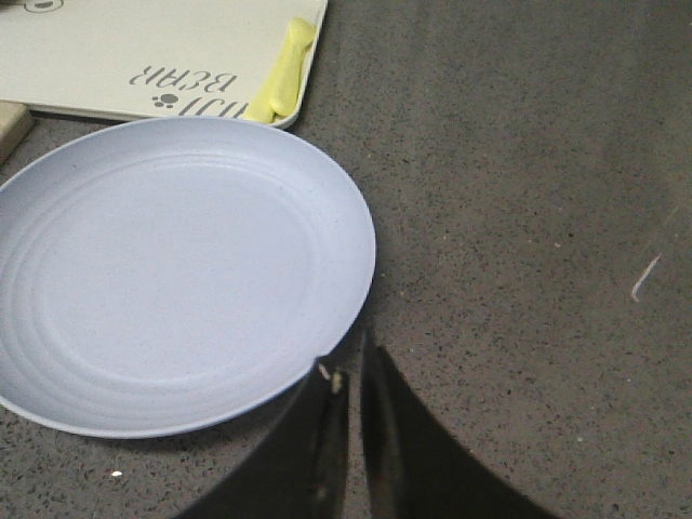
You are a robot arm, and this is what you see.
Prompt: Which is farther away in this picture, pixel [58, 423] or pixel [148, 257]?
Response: pixel [148, 257]

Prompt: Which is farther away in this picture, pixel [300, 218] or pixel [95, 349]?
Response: pixel [300, 218]

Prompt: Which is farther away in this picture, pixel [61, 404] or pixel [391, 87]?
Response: pixel [391, 87]

